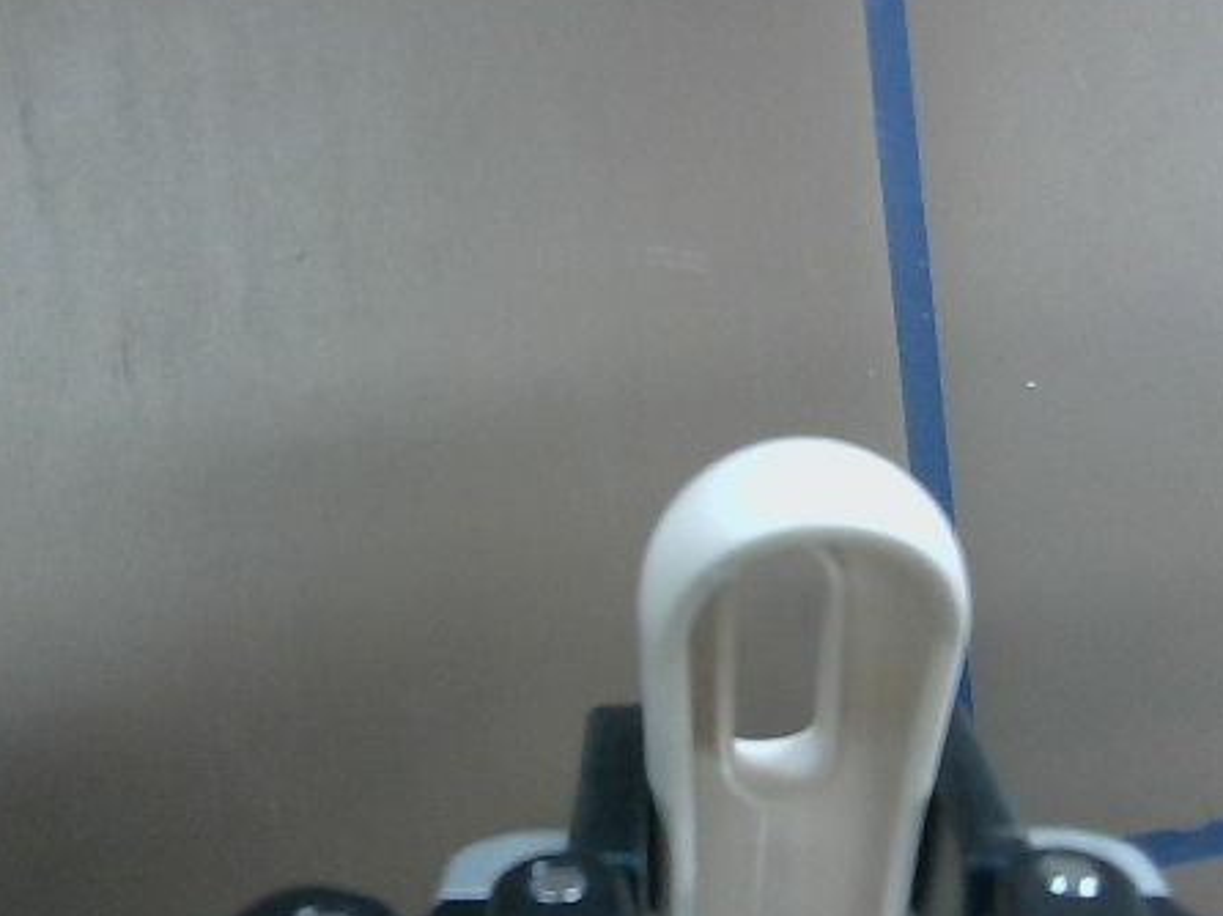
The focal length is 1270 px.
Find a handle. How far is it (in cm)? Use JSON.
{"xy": [788, 832], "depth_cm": 15.5}
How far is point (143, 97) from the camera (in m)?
0.268
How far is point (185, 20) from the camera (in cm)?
26.8
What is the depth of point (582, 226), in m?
0.281
